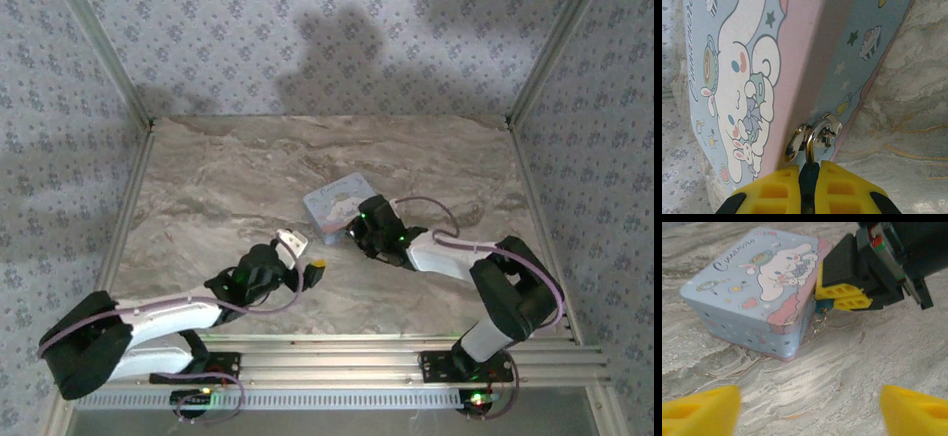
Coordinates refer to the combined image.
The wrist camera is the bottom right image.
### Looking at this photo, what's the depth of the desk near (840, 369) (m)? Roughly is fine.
Somewhere near 0.21 meters.

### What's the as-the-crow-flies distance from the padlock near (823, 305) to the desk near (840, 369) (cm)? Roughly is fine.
They're about 8 centimeters apart.

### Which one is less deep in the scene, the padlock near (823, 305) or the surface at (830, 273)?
The surface at (830, 273).

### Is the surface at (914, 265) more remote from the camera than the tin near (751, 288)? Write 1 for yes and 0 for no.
0

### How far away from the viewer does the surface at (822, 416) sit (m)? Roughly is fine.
Looks like 0.18 meters.

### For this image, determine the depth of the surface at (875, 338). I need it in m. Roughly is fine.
Its depth is about 0.24 meters.

